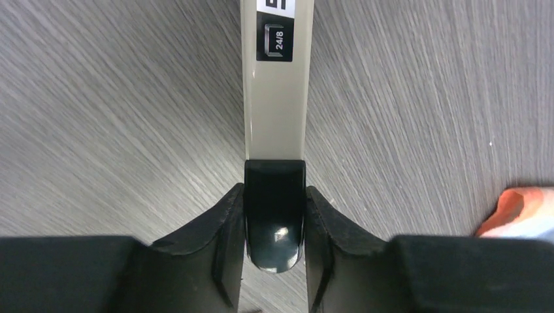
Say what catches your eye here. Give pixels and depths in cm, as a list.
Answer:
- slim beige-grey stapler [274, 97]: 10.4 cm

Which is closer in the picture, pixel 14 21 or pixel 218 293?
pixel 218 293

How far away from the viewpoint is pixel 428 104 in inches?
7.80

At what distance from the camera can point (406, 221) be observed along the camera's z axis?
10.17 inches

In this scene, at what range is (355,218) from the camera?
0.240m

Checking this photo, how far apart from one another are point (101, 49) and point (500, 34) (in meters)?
0.240

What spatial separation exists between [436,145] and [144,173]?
0.214 m

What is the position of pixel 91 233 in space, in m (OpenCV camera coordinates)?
(-0.130, 0.053, 0.196)

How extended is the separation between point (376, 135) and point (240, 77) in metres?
0.106

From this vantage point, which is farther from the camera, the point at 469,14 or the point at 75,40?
the point at 469,14

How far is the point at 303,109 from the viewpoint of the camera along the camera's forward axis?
0.107 meters

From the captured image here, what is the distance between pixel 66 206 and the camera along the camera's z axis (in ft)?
0.576

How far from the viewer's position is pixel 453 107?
20.5 centimetres

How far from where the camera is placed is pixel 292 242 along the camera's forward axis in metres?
0.126

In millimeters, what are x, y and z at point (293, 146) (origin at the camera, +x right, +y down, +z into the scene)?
(6, -5, 113)

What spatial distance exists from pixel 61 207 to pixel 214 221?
142mm

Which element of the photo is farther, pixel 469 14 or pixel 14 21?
pixel 469 14

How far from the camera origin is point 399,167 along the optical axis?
22.3cm
